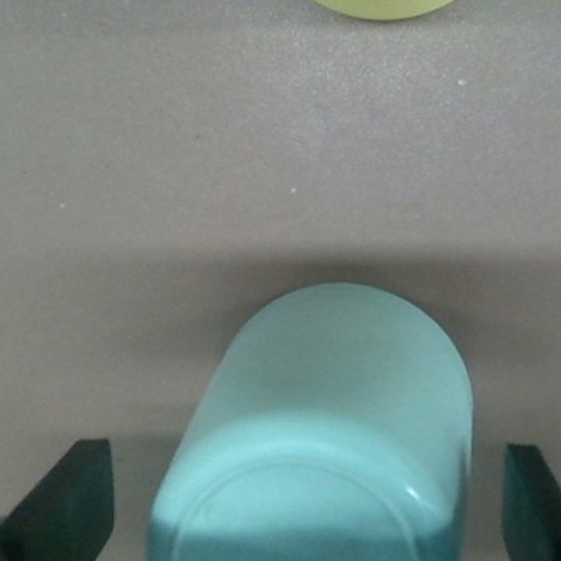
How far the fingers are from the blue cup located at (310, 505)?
5.2 centimetres.
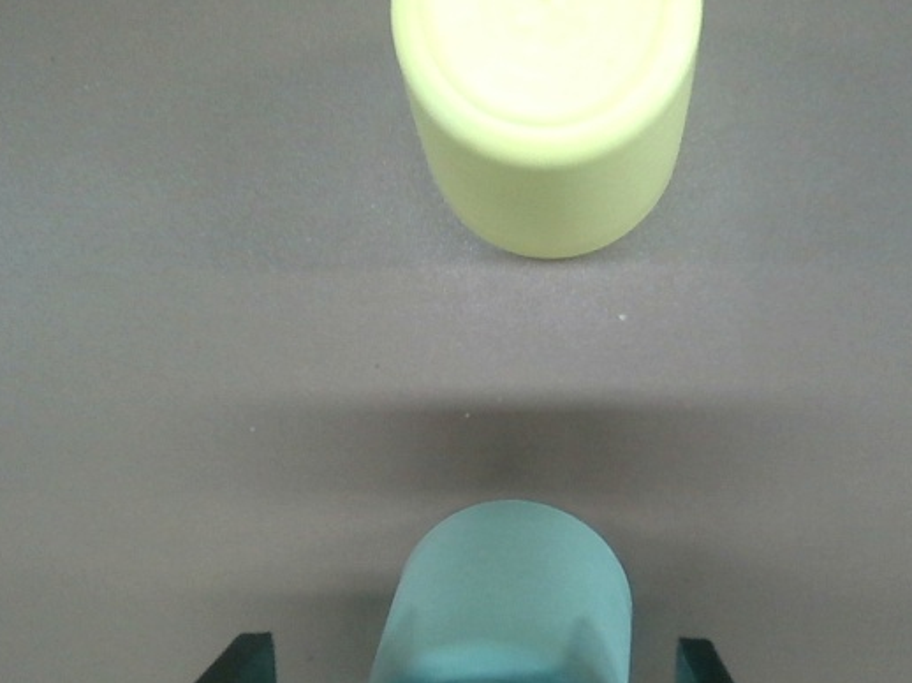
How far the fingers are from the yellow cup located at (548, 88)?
12.5 centimetres.
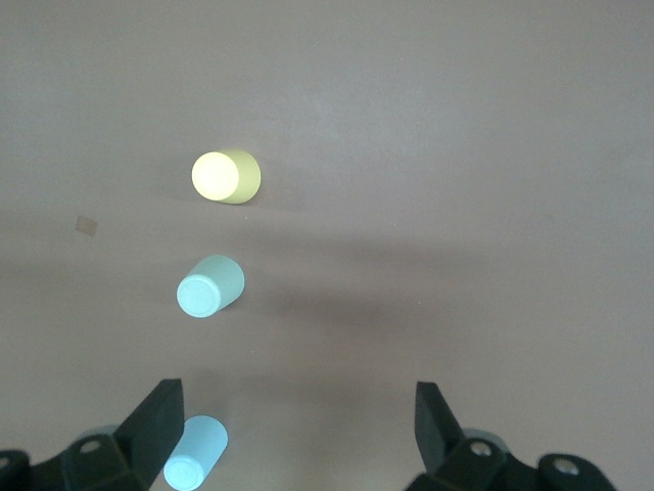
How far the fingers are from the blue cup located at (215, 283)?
35.4 centimetres.
